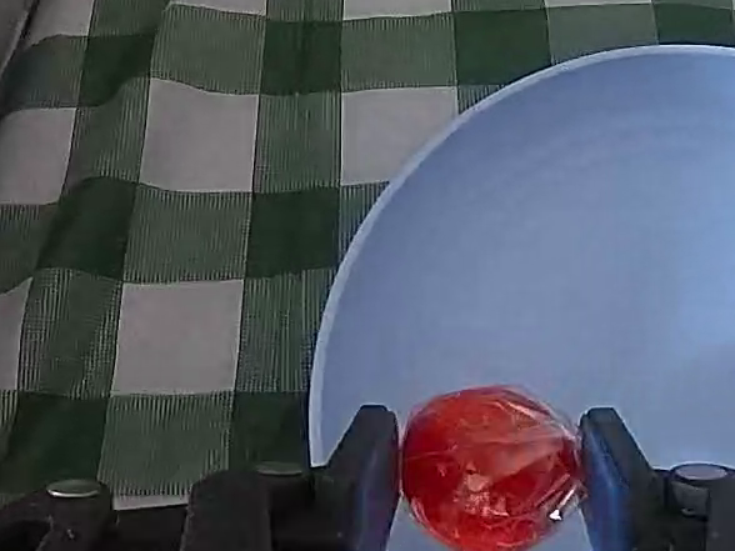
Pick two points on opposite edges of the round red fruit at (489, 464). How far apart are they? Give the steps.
Actual size ≈ 2.7 cm
Edges: (425, 529), (548, 406)
Size in pixels = √((548 − 425)² + (529 − 406)²) = 174 px
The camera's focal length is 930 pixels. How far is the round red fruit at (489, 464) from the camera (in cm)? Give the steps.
Distance from the camera = focal length × actual size ÷ size in pixels = 930 × 2.7 ÷ 174 = 14.4 cm
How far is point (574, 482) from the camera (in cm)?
13.7
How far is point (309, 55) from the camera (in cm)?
26.0
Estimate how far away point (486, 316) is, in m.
0.21
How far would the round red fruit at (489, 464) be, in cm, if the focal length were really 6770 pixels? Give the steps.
Distance from the camera = focal length × actual size ÷ size in pixels = 6770 × 2.7 ÷ 174 = 105.1 cm
